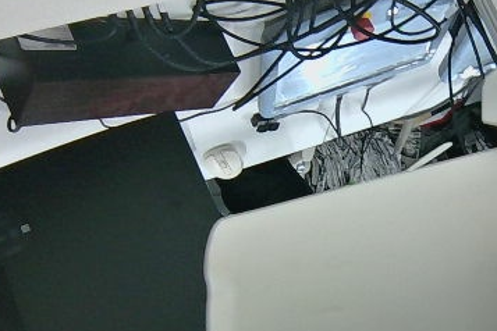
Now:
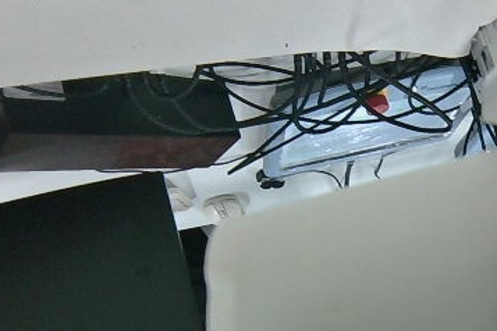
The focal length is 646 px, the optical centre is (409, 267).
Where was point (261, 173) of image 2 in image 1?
[256, 116]
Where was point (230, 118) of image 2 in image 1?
[229, 53]
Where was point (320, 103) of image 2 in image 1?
[312, 28]
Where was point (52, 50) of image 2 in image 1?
out of view
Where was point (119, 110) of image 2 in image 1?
[127, 54]
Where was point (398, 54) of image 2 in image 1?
out of view
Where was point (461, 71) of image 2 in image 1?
out of view
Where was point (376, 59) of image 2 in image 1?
out of view
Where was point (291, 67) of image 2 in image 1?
out of view
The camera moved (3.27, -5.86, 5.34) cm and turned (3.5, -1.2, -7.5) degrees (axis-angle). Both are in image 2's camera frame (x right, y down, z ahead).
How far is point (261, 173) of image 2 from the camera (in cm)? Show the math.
Same point in image 1: (256, 116)
Lens distortion: small
Without the rotation = (256, 116) rotated by (-3.5, 1.2, 7.5) degrees = (290, 140)
Parallax in y = 140 - 173 = -33 px
Pixels from centre = 140 - 267 = -127 px
Depth = (focal length × move down - pixels from centre × move ahead) / parallax = (646 × (-5.86) - (-127) × 5.34) / (-33) = (-3785.56 - (-678.18)) / (-33) = -3107.38 / (-33) = 94.2 cm
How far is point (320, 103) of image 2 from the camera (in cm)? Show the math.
Same point in image 1: (312, 28)
Lens distortion: small
Without the rotation = (312, 28) rotated by (-3.5, 1.2, 7.5) degrees = (356, 63)
Parallax in y = 63 - 103 = -40 px
Pixels from centre = 63 - 267 = -204 px
Depth = (focal length × move down - pixels from centre × move ahead) / parallax = (646 × (-5.86) - (-204) × 5.34) / (-40) = (-3785.56 - (-1089.36)) / (-40) = -2696.2 / (-40) = 67.4 cm
